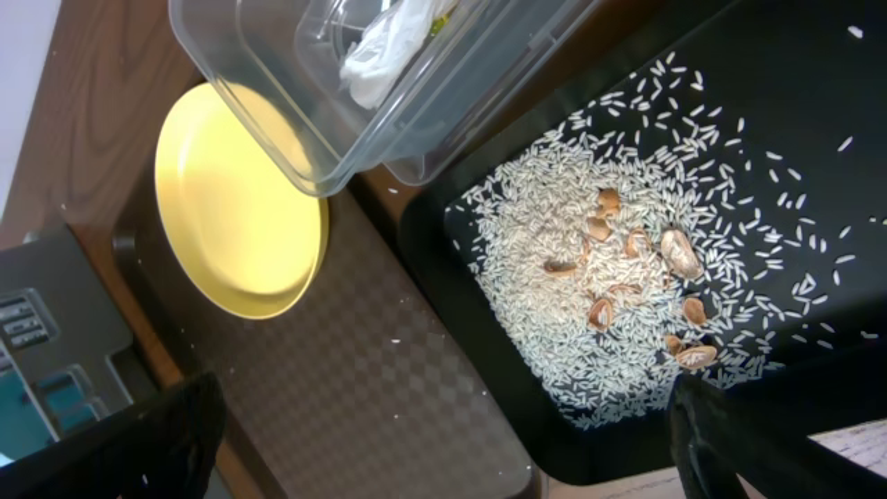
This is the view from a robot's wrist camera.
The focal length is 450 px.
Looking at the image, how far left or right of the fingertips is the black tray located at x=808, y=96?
159 millimeters right
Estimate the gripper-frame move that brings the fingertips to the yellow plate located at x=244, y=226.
164 millimeters left, 68 millimeters down, 274 millimeters forward
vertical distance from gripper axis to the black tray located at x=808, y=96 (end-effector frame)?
51 millimeters up
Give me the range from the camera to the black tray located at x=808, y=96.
About 193 millimeters
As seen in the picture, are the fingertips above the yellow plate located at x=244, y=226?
No
